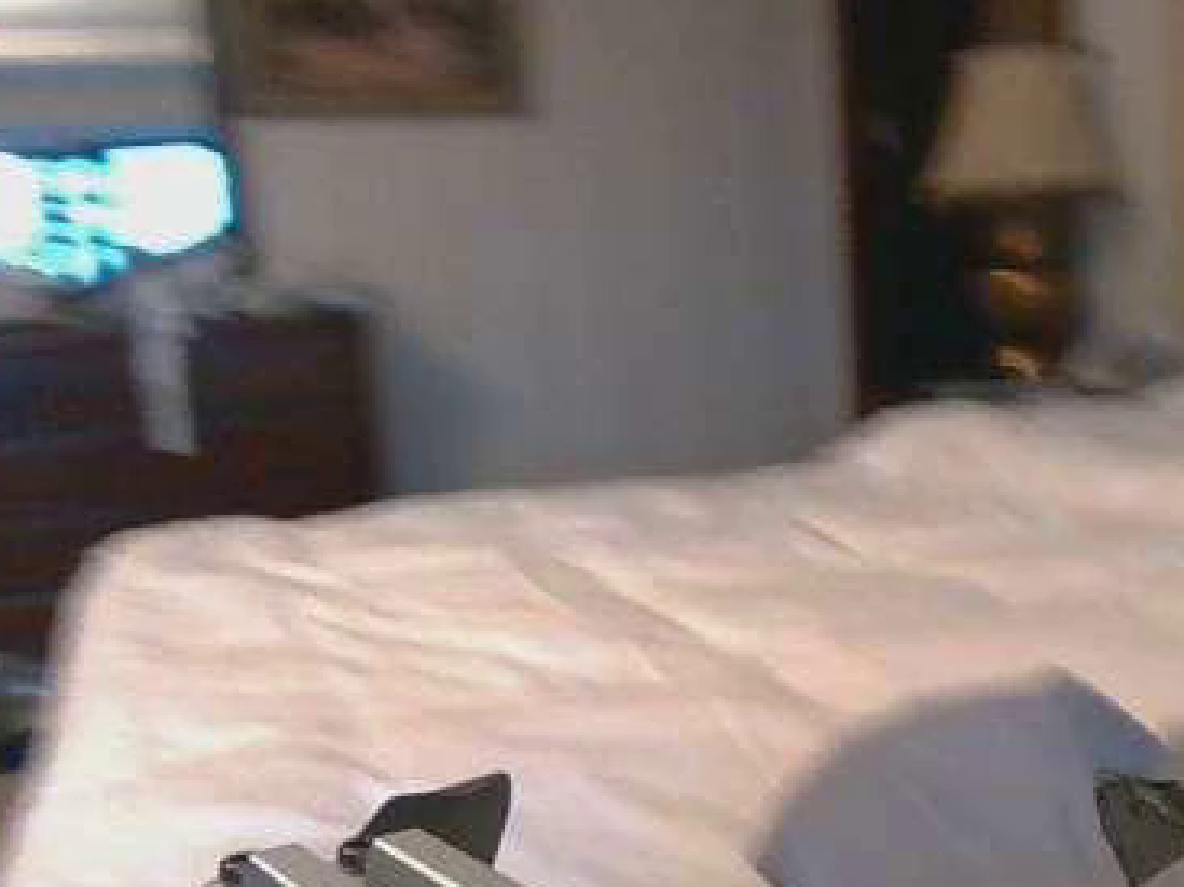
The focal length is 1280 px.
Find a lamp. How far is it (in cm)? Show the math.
Location: (1023, 150)
Opposite edges: (983, 308), (1052, 48)
Size in the image = sqrt((1052 - 983)^2 + (308 - 48)^2) = 269 px
Physical size ≈ 57.6 cm
Depth = focal length * physical size / size in the image = 1280 * 57.6 / 269 = 274.1 cm
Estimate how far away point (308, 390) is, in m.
3.085
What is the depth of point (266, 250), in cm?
345.1
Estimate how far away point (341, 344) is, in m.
3.105
